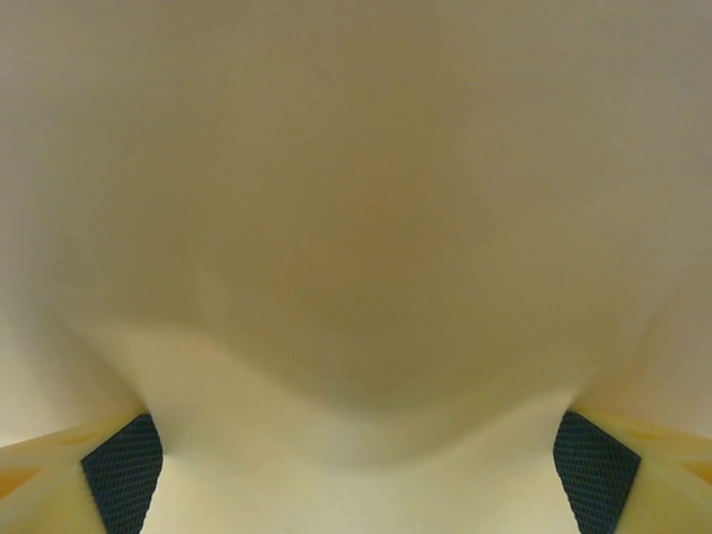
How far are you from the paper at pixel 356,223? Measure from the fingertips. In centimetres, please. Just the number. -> 4.9
